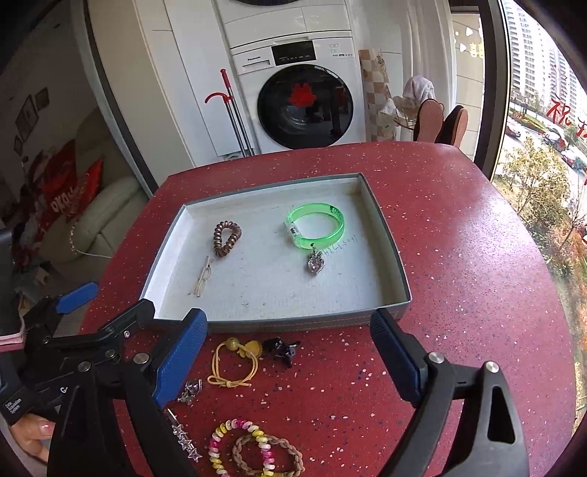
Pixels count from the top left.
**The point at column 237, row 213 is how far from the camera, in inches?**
Around 13.6 inches.

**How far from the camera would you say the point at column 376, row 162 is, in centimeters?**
Approximately 38.2 centimeters.

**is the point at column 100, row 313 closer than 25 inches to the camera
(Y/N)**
Y

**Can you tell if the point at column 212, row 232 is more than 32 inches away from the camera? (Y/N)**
N

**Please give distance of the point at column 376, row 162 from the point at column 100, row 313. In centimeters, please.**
Just about 57.0 centimeters.

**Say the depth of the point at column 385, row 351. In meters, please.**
Roughly 0.088 meters.

